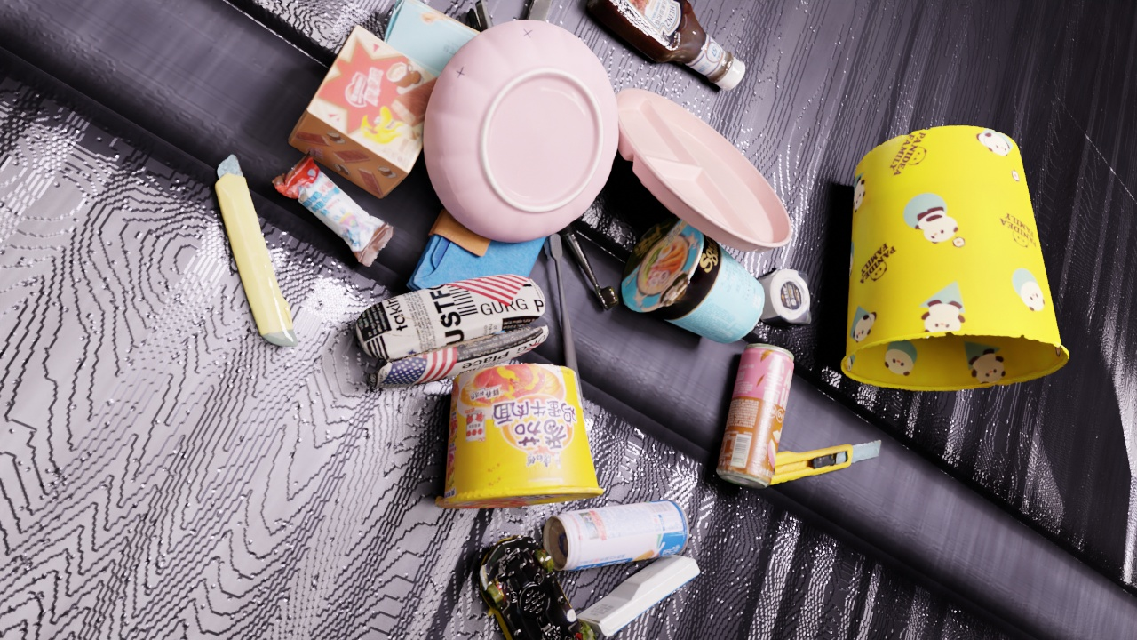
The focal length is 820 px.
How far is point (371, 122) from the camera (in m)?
0.659
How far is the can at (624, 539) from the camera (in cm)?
77.2
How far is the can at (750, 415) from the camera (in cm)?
87.5
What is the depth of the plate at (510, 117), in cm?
70.7
